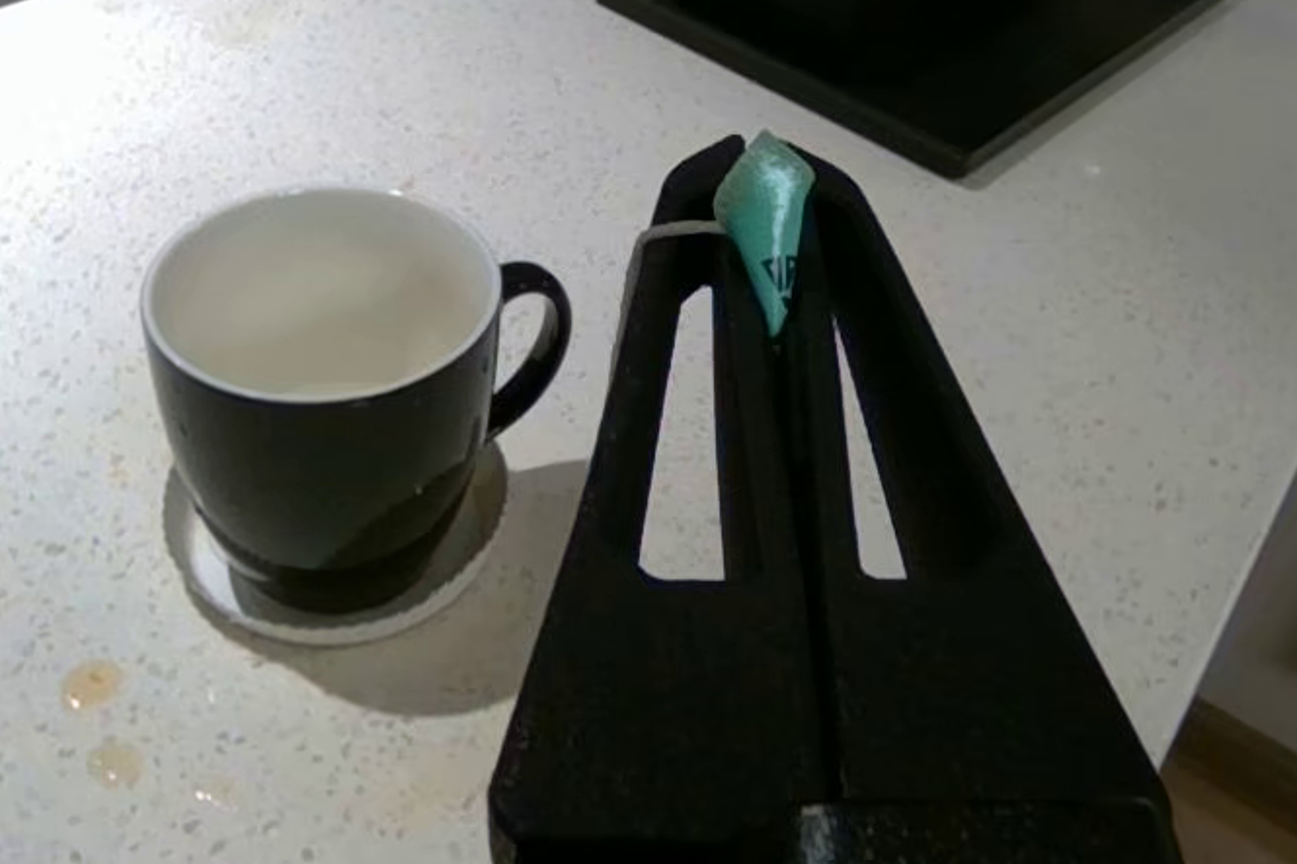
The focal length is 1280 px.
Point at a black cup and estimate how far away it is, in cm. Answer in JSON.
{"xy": [330, 291], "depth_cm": 36.3}
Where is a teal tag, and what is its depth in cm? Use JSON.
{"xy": [765, 184], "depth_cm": 10.9}
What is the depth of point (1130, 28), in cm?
73.4
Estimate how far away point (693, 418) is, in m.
0.44
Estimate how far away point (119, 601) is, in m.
0.36
